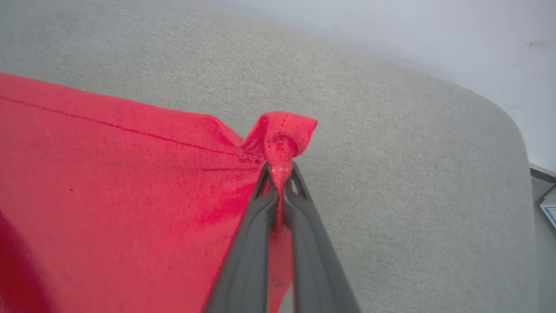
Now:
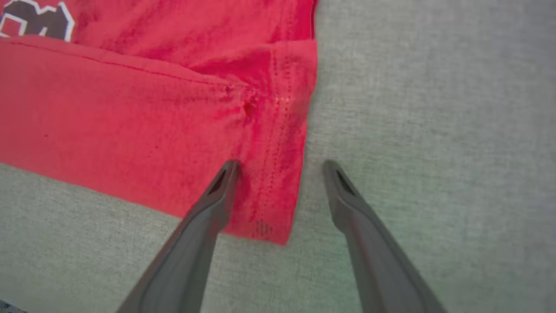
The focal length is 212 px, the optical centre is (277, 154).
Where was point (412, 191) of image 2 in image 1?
out of view
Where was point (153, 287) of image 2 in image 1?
on the gripper
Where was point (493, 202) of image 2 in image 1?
out of view
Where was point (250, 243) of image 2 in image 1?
out of view
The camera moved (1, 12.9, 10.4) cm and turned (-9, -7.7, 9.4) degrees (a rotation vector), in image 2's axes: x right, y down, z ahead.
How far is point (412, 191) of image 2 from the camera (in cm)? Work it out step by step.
In image 1: out of view, so can't triangulate
Depth by eye: about 9.8 cm
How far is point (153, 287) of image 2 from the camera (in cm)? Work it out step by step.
In image 1: it moves with the camera, so can't triangulate
Depth by eye: about 5.3 cm
